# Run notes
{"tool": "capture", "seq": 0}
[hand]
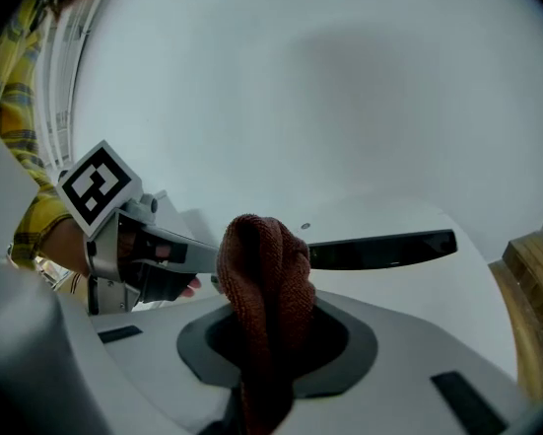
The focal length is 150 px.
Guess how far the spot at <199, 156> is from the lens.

roughly 51.1 centimetres

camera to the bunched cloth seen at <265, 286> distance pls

roughly 7.6 centimetres

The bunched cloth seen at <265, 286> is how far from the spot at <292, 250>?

roughly 2.6 centimetres

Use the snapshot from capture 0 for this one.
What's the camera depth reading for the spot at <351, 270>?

roughly 21.3 centimetres

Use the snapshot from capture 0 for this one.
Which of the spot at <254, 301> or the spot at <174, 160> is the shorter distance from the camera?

the spot at <254, 301>

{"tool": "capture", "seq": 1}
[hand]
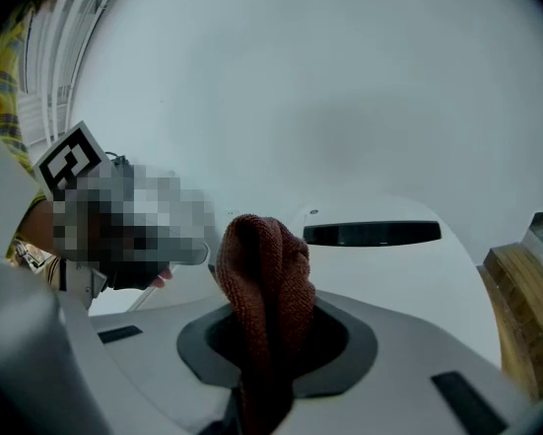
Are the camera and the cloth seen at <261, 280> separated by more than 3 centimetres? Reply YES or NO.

YES

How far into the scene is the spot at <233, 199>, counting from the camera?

roughly 62.4 centimetres

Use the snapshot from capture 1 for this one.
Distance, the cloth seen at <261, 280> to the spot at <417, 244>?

roughly 30.9 centimetres

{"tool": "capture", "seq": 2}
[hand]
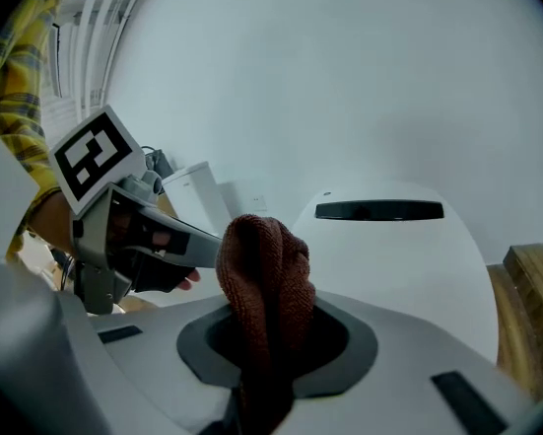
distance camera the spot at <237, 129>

roughly 59.7 centimetres

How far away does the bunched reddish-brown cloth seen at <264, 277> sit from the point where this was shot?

roughly 7.9 centimetres

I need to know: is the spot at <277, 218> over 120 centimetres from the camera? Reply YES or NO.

NO

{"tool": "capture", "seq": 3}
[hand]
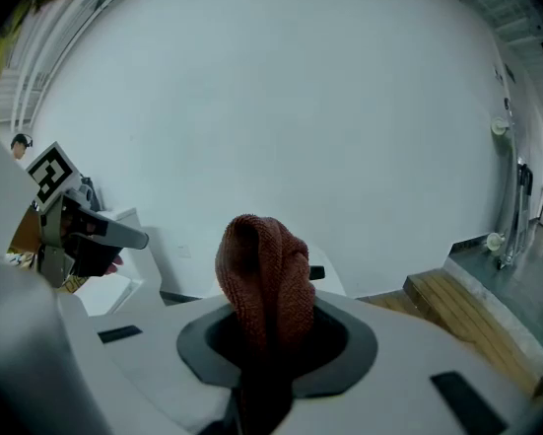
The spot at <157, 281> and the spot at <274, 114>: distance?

roughly 98.2 centimetres

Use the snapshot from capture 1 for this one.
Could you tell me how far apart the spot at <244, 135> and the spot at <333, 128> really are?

roughly 29.2 centimetres

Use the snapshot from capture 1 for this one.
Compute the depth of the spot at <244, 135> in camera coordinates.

roughly 46.8 centimetres

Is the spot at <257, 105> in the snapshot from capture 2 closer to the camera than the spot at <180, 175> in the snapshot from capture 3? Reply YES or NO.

YES

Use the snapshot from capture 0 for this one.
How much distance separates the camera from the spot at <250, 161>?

roughly 45.4 centimetres

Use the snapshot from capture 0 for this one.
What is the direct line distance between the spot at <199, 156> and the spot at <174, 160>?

roughly 15.8 centimetres

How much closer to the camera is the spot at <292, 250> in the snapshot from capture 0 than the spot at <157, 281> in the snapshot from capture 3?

58.6 centimetres

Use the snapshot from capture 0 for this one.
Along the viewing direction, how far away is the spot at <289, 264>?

roughly 8.5 centimetres

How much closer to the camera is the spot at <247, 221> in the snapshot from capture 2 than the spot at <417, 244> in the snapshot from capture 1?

12.2 centimetres

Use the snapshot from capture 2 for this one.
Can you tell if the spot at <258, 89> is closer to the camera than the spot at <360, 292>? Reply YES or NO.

NO

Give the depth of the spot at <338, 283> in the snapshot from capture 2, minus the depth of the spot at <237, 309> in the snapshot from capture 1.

15.0 centimetres

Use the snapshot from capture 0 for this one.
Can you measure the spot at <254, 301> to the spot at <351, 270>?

roughly 20.3 centimetres

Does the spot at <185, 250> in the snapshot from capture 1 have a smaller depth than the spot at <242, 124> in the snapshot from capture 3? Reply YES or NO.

YES

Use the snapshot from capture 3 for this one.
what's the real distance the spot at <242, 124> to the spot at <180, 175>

roughly 35.1 centimetres

